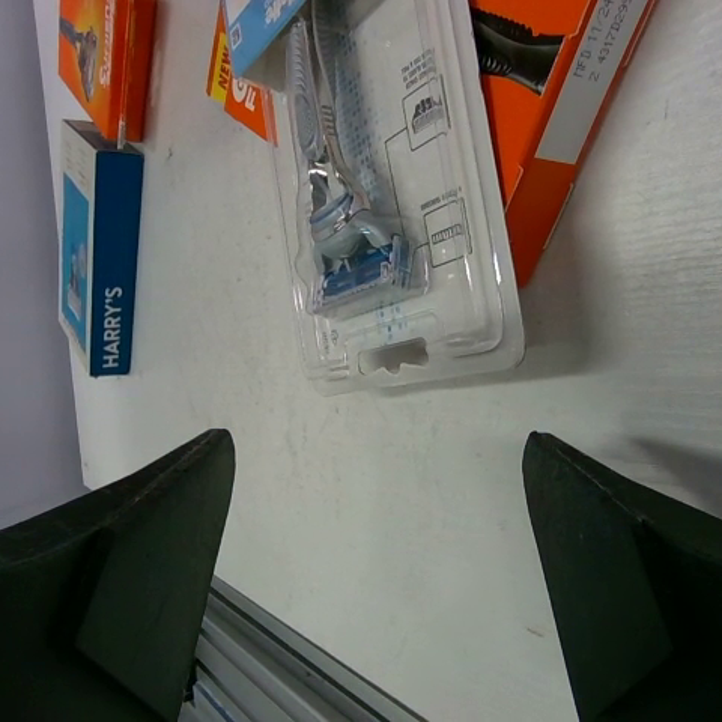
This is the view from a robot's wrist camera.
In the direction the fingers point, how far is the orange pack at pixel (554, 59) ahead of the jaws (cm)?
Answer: The orange pack at pixel (554, 59) is 5.6 centimetres ahead.
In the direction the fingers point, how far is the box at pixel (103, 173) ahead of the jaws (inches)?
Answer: 11.6 inches more.
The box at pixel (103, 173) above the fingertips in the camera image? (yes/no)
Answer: Yes.
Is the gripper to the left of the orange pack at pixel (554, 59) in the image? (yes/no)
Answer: Yes.
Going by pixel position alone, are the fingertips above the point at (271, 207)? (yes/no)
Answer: No.
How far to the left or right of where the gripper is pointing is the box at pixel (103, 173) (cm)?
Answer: 19.7 centimetres left, more or less.
